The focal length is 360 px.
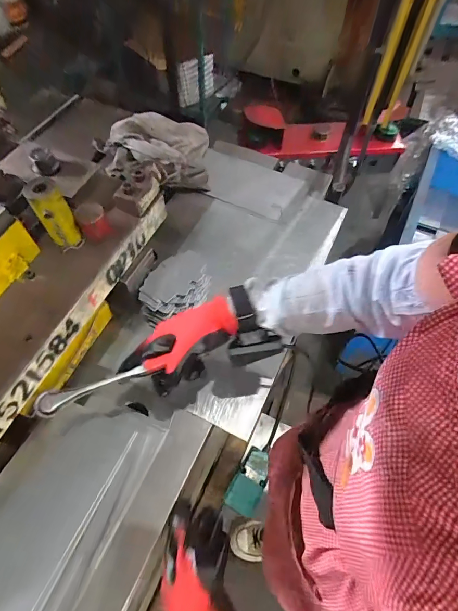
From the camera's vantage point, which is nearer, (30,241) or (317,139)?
(30,241)

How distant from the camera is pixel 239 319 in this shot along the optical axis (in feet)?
1.476

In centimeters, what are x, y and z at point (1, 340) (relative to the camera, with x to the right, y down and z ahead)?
(-29.0, 4.3, 46.3)

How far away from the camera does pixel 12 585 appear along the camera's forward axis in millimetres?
399

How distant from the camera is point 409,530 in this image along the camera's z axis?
7.86 inches

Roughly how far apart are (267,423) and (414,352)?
1.176m

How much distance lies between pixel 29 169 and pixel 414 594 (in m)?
0.657

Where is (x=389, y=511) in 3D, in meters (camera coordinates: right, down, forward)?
(0.095, 0.122, 0.215)

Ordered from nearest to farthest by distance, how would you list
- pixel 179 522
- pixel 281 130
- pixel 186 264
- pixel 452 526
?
pixel 452 526
pixel 179 522
pixel 186 264
pixel 281 130

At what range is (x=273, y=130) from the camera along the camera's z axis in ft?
3.857

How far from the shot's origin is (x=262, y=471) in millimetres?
1165

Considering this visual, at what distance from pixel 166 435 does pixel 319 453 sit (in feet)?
0.708

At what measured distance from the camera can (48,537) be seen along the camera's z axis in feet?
1.425

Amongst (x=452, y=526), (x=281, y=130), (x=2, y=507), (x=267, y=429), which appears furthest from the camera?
(x=267, y=429)

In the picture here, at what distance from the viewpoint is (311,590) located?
41.6 cm

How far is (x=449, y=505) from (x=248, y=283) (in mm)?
322

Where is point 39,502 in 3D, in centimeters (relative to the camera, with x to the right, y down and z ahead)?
(-23.0, 23.8, 44.7)

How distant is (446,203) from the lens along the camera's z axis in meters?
1.555

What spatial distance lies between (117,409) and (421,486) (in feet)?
1.399

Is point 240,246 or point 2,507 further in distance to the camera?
point 240,246

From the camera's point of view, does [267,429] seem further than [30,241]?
Yes

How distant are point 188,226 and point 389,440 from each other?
1.856ft

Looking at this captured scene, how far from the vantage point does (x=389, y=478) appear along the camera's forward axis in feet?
0.724
